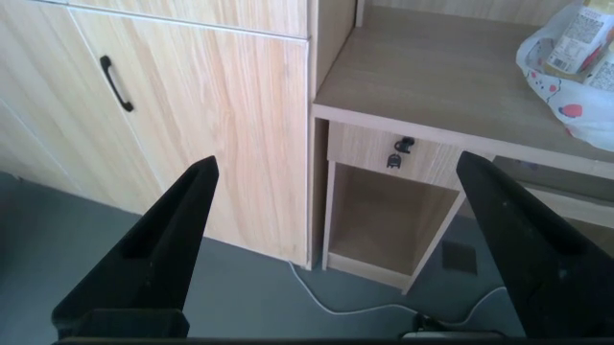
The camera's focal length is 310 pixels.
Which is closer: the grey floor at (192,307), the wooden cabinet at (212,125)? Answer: Closer: the wooden cabinet
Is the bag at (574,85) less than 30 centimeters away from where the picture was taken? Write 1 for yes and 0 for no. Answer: 0
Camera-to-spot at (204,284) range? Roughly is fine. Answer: It's 98 centimeters away.
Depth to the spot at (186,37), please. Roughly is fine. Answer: 49 centimeters from the camera.
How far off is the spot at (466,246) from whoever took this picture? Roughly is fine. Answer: 105 centimeters, roughly.
